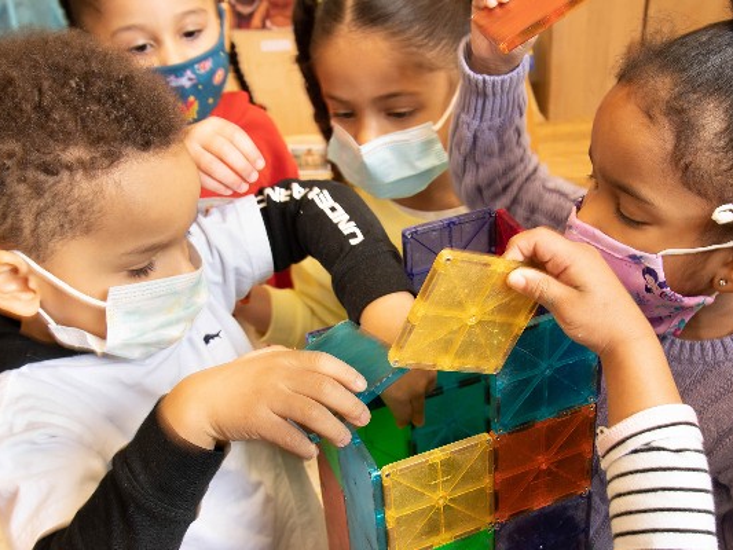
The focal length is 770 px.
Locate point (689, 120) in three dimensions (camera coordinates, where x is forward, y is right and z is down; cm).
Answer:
(70, 30, -14)

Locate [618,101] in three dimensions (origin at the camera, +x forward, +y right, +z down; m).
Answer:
(0.76, 0.25, -0.18)

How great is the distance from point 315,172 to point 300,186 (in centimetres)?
123

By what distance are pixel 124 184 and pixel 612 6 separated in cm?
88

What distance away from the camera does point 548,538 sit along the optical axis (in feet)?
2.60

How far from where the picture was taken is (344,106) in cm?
124

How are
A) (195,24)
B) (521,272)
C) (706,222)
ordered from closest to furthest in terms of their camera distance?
(521,272) < (706,222) < (195,24)

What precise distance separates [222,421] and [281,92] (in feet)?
6.13

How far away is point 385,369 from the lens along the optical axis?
2.21ft

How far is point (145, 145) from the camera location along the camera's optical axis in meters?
0.77

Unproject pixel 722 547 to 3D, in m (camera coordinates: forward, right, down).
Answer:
(0.91, 0.43, 0.33)

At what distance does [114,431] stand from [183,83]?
2.23 feet

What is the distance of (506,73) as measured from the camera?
1.00 m

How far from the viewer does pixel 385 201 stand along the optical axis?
137 cm

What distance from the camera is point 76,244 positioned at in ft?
2.56

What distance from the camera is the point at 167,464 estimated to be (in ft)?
2.15

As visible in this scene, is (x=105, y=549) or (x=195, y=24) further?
(x=195, y=24)

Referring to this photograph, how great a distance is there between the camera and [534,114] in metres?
1.53

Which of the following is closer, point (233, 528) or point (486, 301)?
point (486, 301)

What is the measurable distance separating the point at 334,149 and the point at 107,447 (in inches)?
25.6

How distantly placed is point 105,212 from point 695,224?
57cm

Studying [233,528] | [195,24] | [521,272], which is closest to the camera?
[521,272]

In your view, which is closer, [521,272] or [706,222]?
[521,272]
